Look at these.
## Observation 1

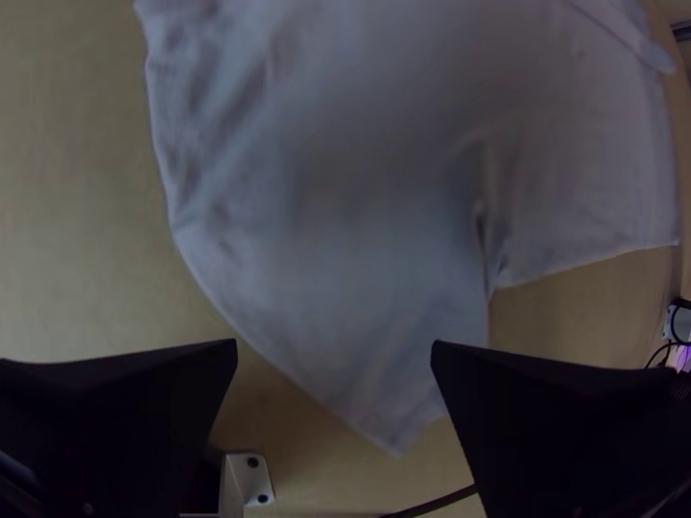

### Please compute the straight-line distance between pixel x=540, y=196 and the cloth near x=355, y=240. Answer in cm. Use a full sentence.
The Euclidean distance from pixel x=540, y=196 to the cloth near x=355, y=240 measures 14.6 cm.

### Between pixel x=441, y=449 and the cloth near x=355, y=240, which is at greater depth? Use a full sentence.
Given pixel x=441, y=449 and the cloth near x=355, y=240, the farther one from the lens is pixel x=441, y=449.

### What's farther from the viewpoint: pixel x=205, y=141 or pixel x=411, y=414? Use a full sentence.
Depth comparison of pixel x=205, y=141 and pixel x=411, y=414: the farther is pixel x=411, y=414.

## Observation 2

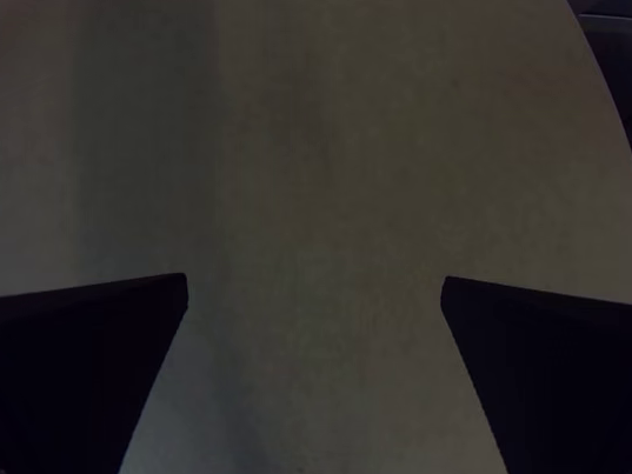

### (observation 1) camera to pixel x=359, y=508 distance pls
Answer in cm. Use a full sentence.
From where the picture was taken, pixel x=359, y=508 is about 20.7 cm away.

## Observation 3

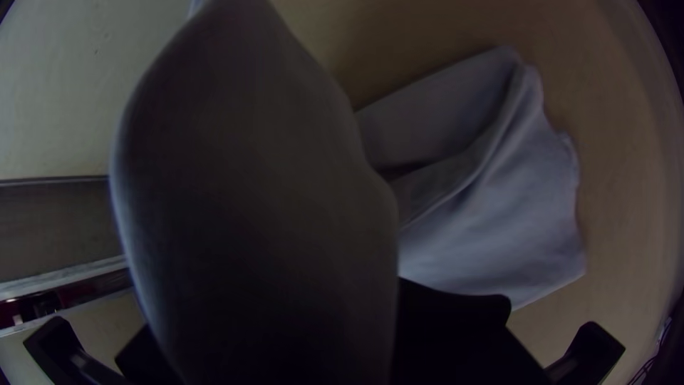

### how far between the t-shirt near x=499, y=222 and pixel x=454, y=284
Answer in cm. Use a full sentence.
The estimated distance from pixel x=454, y=284 to the t-shirt near x=499, y=222 is 5.8 cm.

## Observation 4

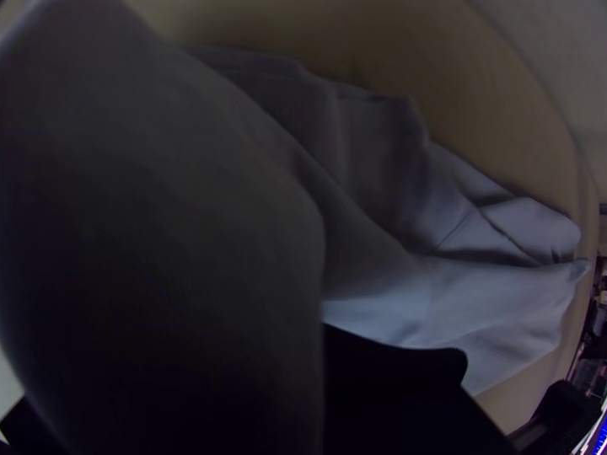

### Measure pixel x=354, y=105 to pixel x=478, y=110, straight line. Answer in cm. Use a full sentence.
Pixel x=354, y=105 and pixel x=478, y=110 sit about 14.5 cm from each other.

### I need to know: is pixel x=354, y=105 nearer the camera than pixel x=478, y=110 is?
yes

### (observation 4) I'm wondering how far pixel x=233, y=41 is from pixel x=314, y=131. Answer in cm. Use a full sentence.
The vector from pixel x=314, y=131 to pixel x=233, y=41 has a length of 6.7 cm.

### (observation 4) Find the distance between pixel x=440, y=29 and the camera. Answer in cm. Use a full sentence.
The estimated depth of pixel x=440, y=29 from the camera is 18.7 cm.

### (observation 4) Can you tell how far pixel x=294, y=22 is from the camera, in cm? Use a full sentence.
Pixel x=294, y=22 lies at roughly 13.7 cm from the camera.

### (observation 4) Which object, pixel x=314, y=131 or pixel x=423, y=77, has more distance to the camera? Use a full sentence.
Ranking pixel x=314, y=131 and pixel x=423, y=77 by depth, the farther comes out as pixel x=423, y=77.

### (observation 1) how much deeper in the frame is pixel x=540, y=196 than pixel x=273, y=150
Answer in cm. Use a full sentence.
The depth gap between pixel x=273, y=150 and the farther pixel x=540, y=196 is 5.1 cm.

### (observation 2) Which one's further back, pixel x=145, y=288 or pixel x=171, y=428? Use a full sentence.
Ranking pixel x=145, y=288 and pixel x=171, y=428 by depth, the farther comes out as pixel x=171, y=428.

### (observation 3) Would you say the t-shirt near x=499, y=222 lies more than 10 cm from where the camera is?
yes

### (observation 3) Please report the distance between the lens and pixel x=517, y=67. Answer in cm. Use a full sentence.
Along the camera's viewing axis, pixel x=517, y=67 is 13.6 cm out.

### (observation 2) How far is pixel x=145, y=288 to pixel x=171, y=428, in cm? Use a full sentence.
From pixel x=145, y=288 to pixel x=171, y=428 it is 17.6 cm.

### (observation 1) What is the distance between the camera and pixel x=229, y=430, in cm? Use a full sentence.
The depth of pixel x=229, y=430 is 17.4 cm.

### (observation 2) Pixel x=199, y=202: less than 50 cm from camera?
yes

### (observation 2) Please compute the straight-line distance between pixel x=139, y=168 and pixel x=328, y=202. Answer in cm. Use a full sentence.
The actual distance between pixel x=139, y=168 and pixel x=328, y=202 is close to 12.1 cm.

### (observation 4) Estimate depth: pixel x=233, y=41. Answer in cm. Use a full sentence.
Relative to the camera, pixel x=233, y=41 sits at a depth of 12.5 cm.

